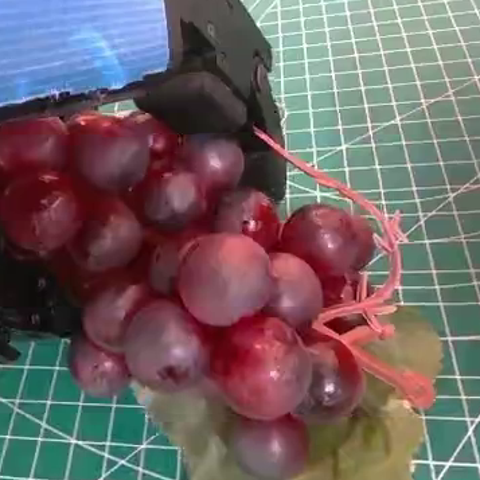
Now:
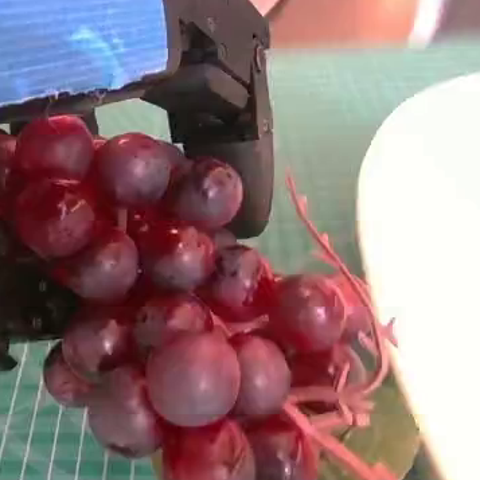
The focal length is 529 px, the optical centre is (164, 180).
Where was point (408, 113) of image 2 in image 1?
out of view
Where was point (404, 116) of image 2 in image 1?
out of view
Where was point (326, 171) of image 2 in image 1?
[423, 17]
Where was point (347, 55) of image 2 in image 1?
out of view
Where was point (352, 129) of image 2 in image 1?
out of view
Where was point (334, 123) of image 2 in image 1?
out of view
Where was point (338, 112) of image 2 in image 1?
out of view
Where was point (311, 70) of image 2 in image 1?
out of view
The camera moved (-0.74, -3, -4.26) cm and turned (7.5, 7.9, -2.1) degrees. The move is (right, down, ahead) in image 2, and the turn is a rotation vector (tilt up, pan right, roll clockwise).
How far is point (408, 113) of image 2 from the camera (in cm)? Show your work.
Match in image 1: out of view, so can't triangulate
Estimated depth ≈ 21.7 cm
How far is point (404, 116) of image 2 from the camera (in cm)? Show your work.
Match in image 1: out of view, so can't triangulate
Estimated depth ≈ 21.6 cm
